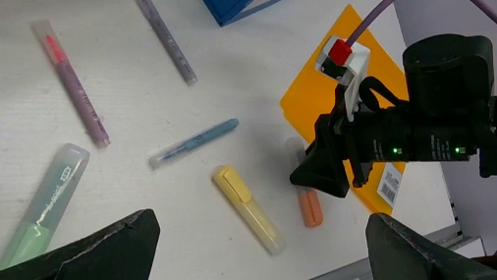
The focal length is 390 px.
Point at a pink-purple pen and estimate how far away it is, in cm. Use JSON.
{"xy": [42, 28], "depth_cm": 33.7}
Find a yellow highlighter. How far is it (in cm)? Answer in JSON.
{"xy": [228, 181], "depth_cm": 41.3}
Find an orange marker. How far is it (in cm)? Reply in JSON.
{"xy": [306, 196], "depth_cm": 49.0}
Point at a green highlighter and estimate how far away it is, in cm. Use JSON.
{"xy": [29, 243], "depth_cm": 29.4}
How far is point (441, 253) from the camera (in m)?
0.10
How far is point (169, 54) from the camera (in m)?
0.42
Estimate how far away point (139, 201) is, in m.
0.36
